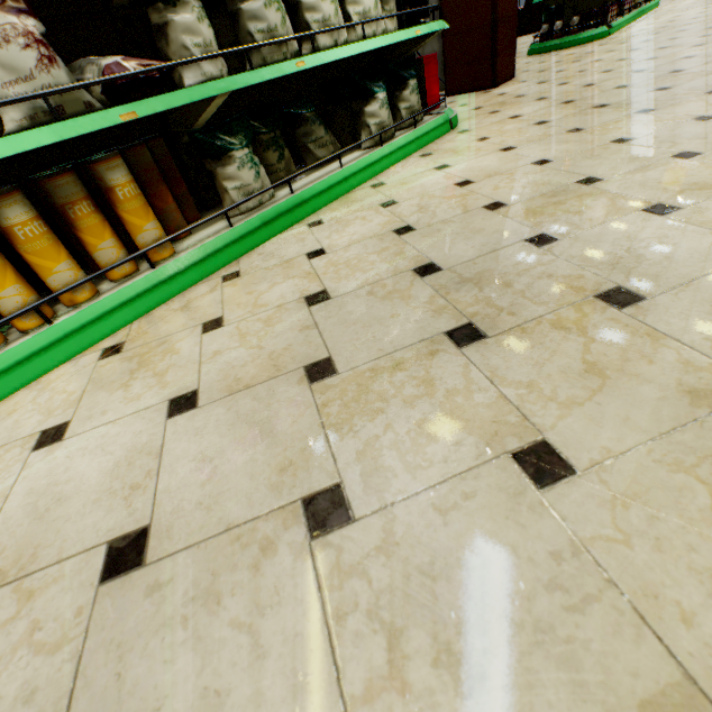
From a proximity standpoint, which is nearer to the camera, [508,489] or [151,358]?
[508,489]

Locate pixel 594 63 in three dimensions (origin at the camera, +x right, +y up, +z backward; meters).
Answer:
(2.78, 3.41, -4.19)

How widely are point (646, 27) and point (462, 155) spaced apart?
6.26 m

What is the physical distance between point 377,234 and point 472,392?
115 cm

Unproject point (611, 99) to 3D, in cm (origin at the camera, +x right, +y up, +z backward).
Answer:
(195, 196, -275)

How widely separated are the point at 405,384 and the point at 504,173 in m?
1.70

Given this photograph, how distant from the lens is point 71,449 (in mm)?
1064

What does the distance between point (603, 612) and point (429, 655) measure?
26 cm

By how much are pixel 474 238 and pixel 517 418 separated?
96 cm

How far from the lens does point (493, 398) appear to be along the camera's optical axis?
85 cm

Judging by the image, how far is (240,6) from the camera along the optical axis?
1.75 metres

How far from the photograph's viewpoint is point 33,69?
1257 millimetres

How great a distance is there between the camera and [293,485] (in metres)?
0.80

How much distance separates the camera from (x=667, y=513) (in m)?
0.59

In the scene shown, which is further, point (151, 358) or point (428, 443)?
point (151, 358)

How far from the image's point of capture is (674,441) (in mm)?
680

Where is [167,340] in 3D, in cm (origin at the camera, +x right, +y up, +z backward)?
(-75, 6, -144)

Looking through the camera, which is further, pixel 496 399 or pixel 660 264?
pixel 660 264

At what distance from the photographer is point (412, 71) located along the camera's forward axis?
2.80 m

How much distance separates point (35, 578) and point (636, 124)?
10.9ft

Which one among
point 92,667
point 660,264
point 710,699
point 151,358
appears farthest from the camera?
point 151,358

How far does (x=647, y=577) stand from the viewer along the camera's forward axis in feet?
1.76

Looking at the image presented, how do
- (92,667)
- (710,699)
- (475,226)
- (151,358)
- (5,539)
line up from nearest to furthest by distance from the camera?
(710,699) < (92,667) < (5,539) < (151,358) < (475,226)
